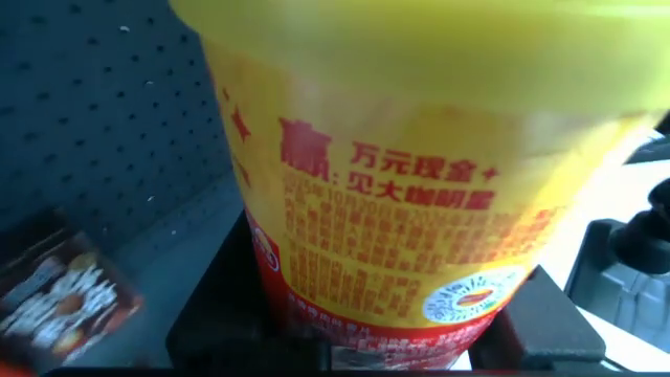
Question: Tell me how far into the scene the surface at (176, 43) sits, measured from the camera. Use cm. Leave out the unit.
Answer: 32.6

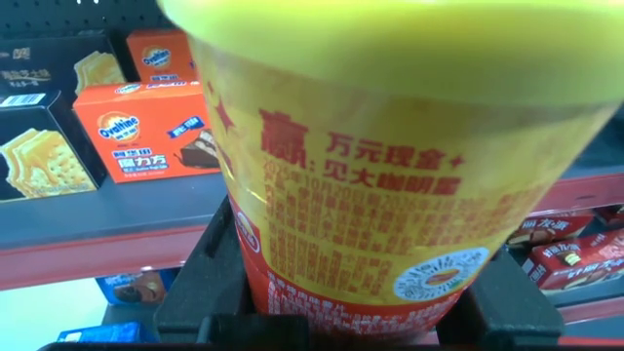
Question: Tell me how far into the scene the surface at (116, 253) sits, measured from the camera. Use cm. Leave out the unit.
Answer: 31.0

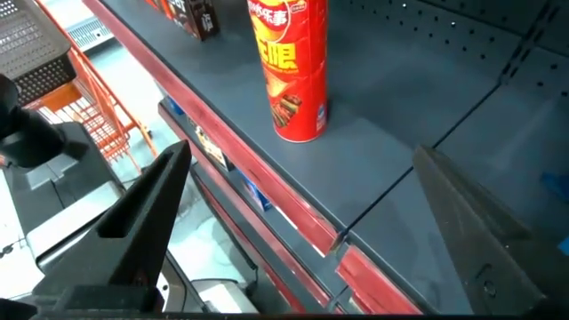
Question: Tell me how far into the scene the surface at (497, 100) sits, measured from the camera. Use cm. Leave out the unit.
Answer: 35.6

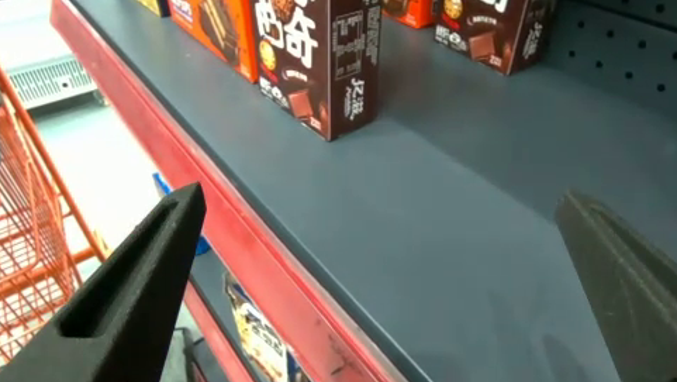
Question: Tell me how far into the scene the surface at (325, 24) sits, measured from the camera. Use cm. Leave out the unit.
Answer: 29.4

